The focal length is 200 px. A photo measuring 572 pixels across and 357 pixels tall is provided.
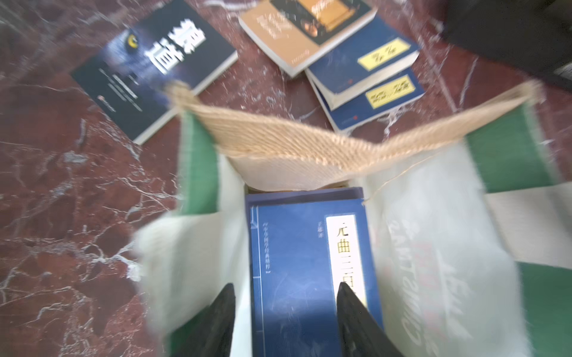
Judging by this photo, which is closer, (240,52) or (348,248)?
(348,248)

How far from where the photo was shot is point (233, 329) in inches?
3.54

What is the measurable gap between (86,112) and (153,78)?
4.44 inches

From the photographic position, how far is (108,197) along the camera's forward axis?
0.29 m

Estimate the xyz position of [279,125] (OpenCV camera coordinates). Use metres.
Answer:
(-0.002, -0.020, 0.084)

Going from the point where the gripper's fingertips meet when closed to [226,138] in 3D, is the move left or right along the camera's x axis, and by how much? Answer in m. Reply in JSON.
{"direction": "left", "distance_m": 0.028}

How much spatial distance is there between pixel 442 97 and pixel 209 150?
0.46 metres

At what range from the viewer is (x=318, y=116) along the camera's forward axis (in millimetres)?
347

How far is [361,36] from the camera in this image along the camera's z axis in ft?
1.19

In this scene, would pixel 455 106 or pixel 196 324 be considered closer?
pixel 196 324

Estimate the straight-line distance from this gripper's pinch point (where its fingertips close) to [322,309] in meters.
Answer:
0.14

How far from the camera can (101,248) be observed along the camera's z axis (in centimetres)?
27.7

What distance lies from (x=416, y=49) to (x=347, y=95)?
146 millimetres

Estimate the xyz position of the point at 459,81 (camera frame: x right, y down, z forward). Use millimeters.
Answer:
(342, -177, 393)

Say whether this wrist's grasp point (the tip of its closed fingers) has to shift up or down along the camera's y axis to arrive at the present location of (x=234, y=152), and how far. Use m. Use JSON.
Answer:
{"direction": "up", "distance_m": 0.063}

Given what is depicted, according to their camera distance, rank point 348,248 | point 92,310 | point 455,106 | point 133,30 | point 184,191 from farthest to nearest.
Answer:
point 455,106 → point 133,30 → point 92,310 → point 348,248 → point 184,191

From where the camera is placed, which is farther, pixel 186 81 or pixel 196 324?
pixel 186 81

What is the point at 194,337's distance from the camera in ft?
0.21

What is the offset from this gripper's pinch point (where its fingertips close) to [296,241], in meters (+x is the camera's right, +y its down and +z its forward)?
(0.012, 0.014, 0.122)

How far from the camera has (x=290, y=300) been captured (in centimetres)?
20.6

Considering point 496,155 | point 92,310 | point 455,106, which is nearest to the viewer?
point 496,155

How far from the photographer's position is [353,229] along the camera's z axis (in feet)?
0.72

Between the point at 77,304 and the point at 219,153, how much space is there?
1.097 feet

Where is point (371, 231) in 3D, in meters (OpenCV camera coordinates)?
(0.098, 0.058, 0.227)

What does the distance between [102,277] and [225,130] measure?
32.3 cm

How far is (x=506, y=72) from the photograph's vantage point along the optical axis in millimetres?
410

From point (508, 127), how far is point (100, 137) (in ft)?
1.46
